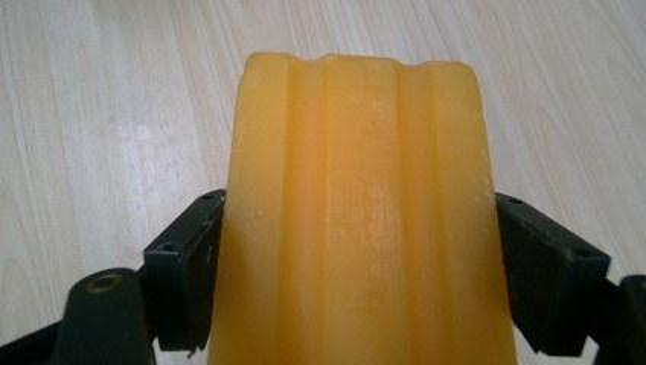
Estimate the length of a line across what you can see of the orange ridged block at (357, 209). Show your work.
Actual span ≈ 6.6 cm
Edge pixels: (226, 209), (494, 209)
Apparent span = 494 − 226 = 268 px
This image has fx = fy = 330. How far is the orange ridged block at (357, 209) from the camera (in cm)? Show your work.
Distance = focal length × actual span ÷ apparent span = 330 × 6.6 ÷ 268 = 8.1 cm
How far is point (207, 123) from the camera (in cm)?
22.0
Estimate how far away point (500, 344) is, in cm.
7.3
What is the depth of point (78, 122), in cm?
21.4
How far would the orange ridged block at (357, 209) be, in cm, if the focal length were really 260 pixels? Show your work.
Distance = focal length × actual span ÷ apparent span = 260 × 6.6 ÷ 268 = 6.4 cm
